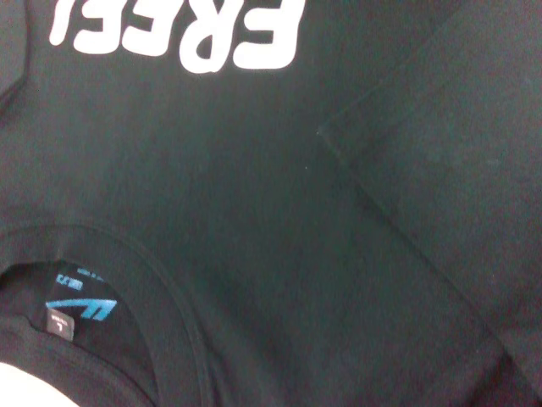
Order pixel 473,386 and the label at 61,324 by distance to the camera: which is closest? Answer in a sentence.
Between pixel 473,386 and the label at 61,324, the lens is nearest to pixel 473,386.

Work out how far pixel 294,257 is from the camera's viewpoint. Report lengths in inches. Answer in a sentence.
Pixel 294,257 is at a depth of 9.0in.

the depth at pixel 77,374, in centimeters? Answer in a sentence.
Along the camera's viewing axis, pixel 77,374 is 25.5cm out.

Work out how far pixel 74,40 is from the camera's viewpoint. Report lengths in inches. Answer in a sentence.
The camera sees pixel 74,40 at a depth of 12.5in.

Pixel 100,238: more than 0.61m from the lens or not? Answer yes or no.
No.

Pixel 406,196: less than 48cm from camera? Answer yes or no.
Yes.

